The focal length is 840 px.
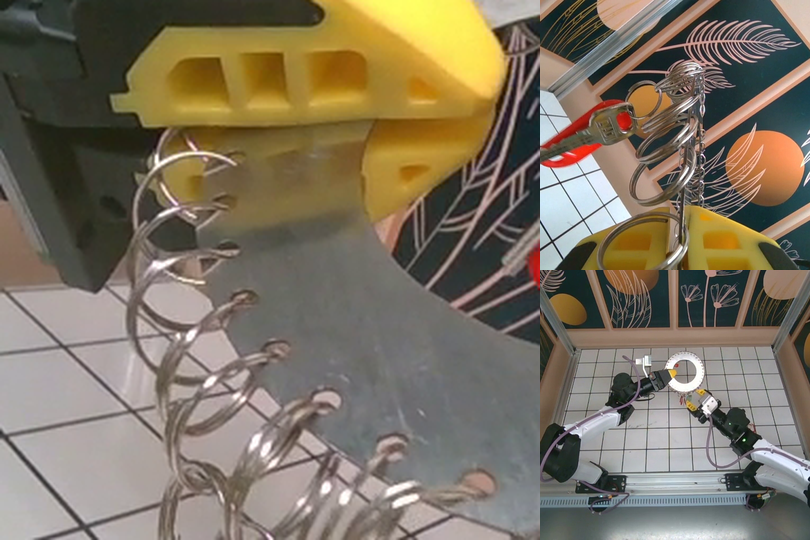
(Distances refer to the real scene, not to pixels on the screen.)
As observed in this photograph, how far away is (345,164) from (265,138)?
0.02m

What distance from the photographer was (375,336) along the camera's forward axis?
0.379ft

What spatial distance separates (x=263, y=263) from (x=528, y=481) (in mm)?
54

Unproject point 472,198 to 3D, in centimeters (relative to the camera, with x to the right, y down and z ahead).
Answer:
(16.8, -5.9, 68.7)

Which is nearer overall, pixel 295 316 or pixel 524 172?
pixel 295 316

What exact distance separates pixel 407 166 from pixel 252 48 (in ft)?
0.12

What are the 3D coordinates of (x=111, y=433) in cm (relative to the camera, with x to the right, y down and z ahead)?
(-11.0, 11.5, 58.8)

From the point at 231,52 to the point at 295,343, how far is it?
1.94 inches

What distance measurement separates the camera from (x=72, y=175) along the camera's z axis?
170 millimetres

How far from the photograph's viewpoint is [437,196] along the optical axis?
2.338 ft

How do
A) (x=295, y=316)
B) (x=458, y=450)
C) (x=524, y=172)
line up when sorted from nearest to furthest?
(x=458, y=450)
(x=295, y=316)
(x=524, y=172)

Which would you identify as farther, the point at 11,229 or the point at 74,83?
the point at 11,229

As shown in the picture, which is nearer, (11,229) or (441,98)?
(441,98)

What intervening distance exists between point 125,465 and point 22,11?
1.486 feet

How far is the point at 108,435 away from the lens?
58.5cm

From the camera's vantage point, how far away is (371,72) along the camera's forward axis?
13.9 cm

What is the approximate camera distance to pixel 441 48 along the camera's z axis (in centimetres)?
13.9

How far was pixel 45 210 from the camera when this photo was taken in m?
0.17

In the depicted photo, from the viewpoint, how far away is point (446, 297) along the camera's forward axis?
707 millimetres

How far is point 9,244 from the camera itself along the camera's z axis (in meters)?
0.83

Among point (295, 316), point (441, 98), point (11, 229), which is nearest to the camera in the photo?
point (295, 316)

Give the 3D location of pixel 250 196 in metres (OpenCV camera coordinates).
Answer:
(-0.003, -0.012, 0.141)
